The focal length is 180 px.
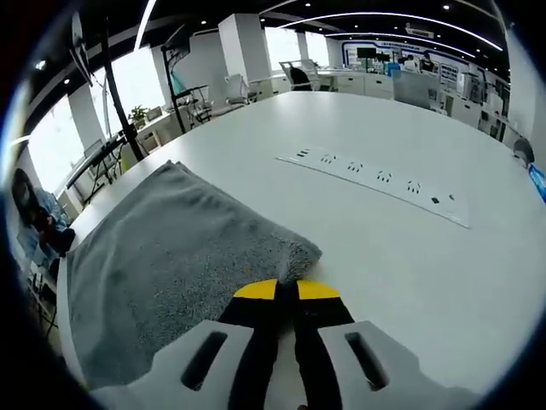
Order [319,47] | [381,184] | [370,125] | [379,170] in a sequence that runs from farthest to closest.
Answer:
1. [319,47]
2. [370,125]
3. [379,170]
4. [381,184]

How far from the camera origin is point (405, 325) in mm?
80

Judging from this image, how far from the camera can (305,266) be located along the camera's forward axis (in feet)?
0.403

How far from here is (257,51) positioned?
3127 mm

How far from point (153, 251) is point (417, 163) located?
377 millimetres

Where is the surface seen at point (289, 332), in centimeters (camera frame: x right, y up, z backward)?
(0.5, -8.9, -9.6)

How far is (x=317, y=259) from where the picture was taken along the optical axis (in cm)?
12.8

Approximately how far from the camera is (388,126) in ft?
1.090

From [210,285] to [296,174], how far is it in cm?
16.8

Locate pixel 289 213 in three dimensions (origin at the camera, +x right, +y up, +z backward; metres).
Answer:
(0.008, -0.014, -0.184)

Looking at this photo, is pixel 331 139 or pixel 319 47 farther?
pixel 319 47

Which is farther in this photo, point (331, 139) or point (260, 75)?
point (260, 75)

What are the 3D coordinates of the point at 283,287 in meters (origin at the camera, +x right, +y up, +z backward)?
(0.001, -0.059, -0.110)

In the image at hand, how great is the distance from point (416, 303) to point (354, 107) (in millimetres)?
546

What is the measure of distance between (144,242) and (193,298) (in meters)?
0.115

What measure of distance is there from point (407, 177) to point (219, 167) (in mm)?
285

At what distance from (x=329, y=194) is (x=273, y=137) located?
20.1 cm

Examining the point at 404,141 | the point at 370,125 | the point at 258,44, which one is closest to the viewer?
the point at 404,141

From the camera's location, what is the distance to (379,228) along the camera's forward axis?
15.0 centimetres

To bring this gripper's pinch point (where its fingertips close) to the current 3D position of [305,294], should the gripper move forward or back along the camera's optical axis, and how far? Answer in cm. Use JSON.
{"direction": "back", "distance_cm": 3.8}

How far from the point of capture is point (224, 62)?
3.556 metres

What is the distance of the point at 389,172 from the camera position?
0.690 ft

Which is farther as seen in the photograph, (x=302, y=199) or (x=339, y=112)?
(x=339, y=112)

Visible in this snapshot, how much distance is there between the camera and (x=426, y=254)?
116 millimetres

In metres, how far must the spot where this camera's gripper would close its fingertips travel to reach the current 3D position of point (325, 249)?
0.033

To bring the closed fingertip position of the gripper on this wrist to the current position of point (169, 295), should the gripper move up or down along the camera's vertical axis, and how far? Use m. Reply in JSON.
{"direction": "down", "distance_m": 0.030}

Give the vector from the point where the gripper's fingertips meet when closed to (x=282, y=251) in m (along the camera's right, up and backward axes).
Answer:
(-0.011, 0.015, -0.008)
